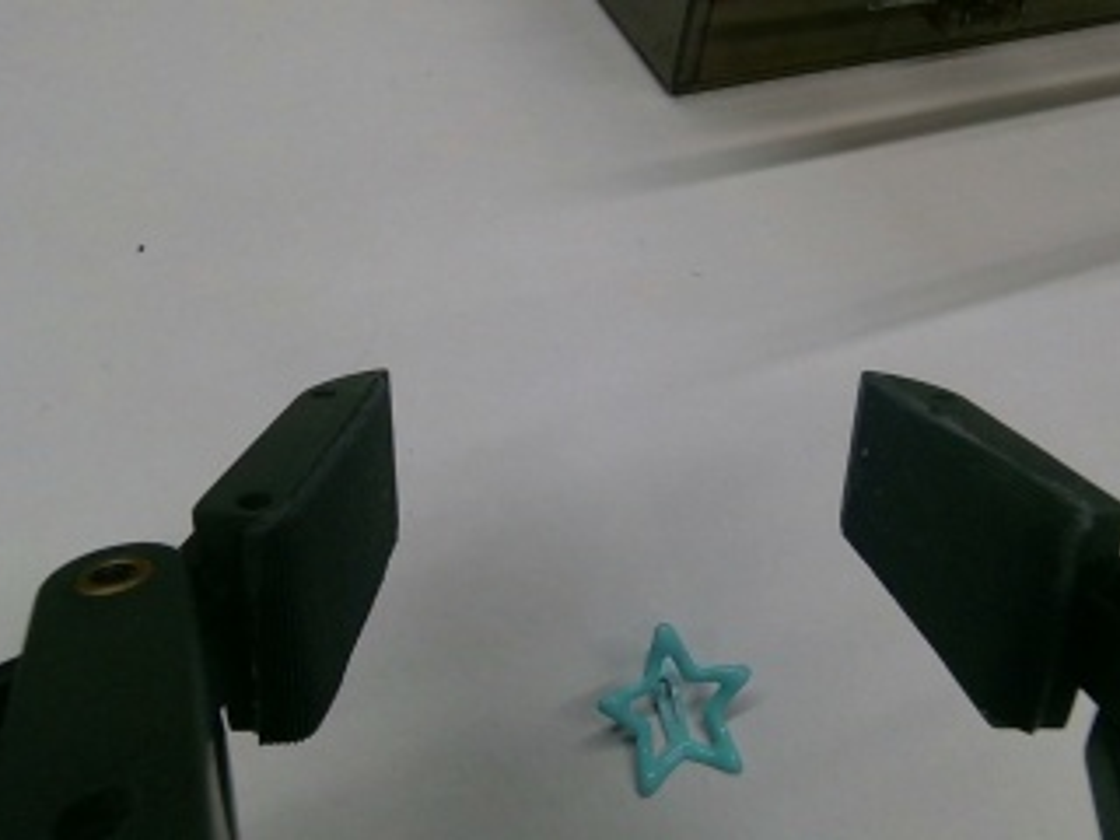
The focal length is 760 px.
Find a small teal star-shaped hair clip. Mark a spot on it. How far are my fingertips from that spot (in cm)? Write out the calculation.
Where the fingertips would meet: at (642, 433), depth: about 11.2 cm
Small teal star-shaped hair clip: at (673, 673), depth: about 15.2 cm
Forward = object depth - fingertip depth = 15.2 - 11.2 = 4.0 cm
Right of the fingertips: about 1.0 cm
Down from the fingertips: about 4.9 cm
Straight-line distance = sqrt(forward^2 + right^2 + down^2) = sqrt(4.0^2 + 1.0^2 + 4.9^2) = 6.4 cm
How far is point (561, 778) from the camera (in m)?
0.142
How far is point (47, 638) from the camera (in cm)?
6.2
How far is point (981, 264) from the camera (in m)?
0.224
